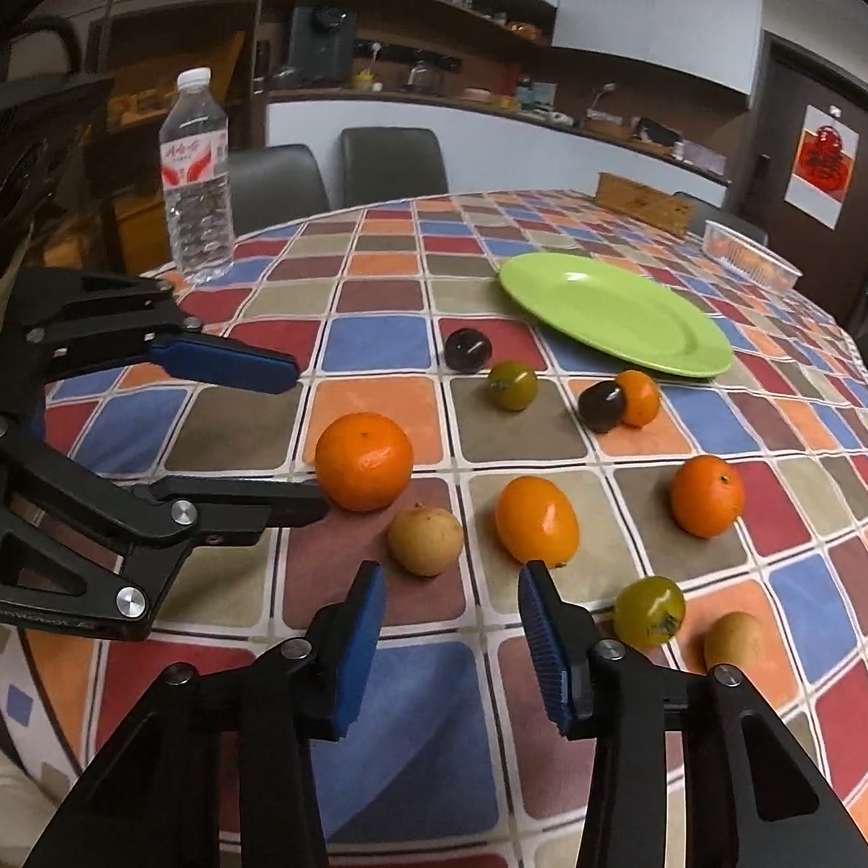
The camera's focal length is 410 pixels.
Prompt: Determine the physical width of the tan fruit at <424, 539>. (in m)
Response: 0.027 m

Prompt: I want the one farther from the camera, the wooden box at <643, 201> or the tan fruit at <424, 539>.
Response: the wooden box

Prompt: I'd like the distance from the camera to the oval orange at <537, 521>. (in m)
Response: 0.143 m

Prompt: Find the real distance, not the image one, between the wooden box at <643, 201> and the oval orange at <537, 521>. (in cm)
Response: 101.6 cm

